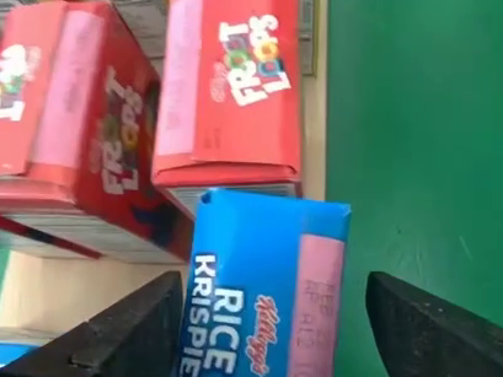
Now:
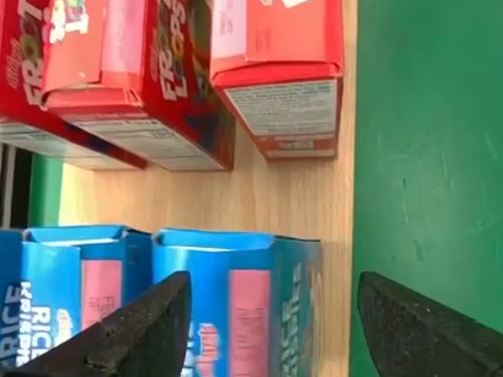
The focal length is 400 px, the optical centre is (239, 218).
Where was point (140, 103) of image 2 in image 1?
[72, 199]
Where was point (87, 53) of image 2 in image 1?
[16, 142]
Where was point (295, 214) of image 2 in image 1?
hidden
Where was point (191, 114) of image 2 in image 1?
[141, 208]
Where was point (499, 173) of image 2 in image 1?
[477, 275]
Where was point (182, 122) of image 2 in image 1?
[129, 216]
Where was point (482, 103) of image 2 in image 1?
[454, 202]
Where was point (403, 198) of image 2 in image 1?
hidden
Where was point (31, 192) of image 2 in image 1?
out of view
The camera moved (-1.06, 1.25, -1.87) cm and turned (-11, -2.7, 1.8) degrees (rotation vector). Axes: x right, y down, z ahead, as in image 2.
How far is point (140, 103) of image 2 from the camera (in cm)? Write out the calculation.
Match in image 1: (72, 199)
Lens distortion: small
With the camera's turn undone = (72, 199) rotated by (11, 2.7, -1.8) degrees = (88, 127)
Shift in x = 88 - 140 = -52 px
Pixels from centre = 88 - 239 = -151 px
Depth = (focal length * move right - pixels from centre * move ahead) / shift = (400 * (-1.06) - (-151) * (-1.87)) / (-52) = (-424 - 282.37) / (-52) = -706.37 / (-52) = 13.6 cm
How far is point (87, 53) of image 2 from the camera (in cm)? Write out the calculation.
Match in image 1: (16, 142)
Lens distortion: small
With the camera's turn undone = (16, 142) rotated by (11, 2.7, -1.8) degrees = (25, 69)
Shift in x = 25 - 87 = -62 px
Pixels from centre = 25 - 239 = -214 px
Depth = (focal length * move right - pixels from centre * move ahead) / shift = (400 * (-1.06) - (-214) * (-1.87)) / (-62) = (-424 - 400.18) / (-62) = -824.18 / (-62) = 13.3 cm
